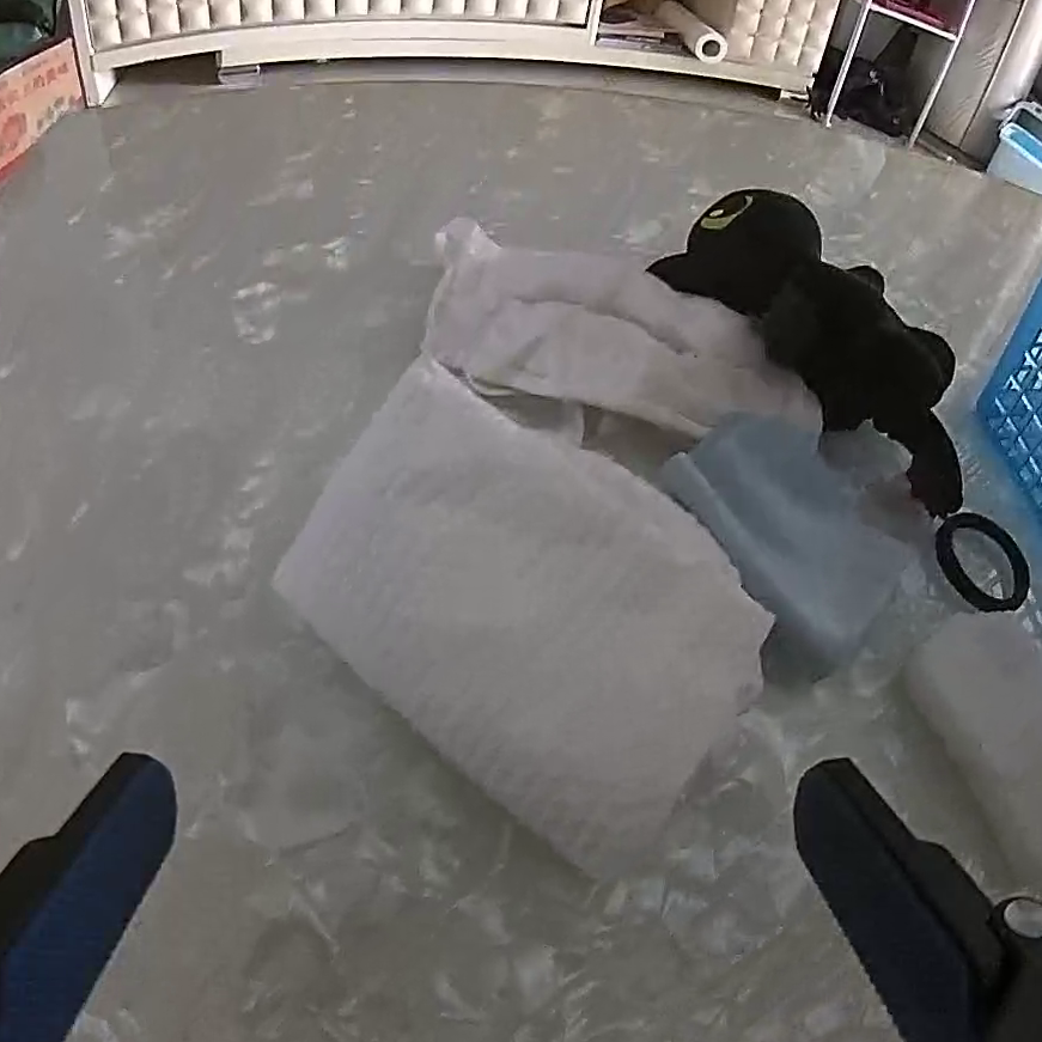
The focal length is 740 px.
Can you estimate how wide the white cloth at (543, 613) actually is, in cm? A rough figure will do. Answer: 12
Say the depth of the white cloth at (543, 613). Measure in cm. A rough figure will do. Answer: 18
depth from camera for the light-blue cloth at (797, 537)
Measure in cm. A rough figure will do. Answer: 23
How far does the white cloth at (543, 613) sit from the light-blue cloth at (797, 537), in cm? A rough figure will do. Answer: 11
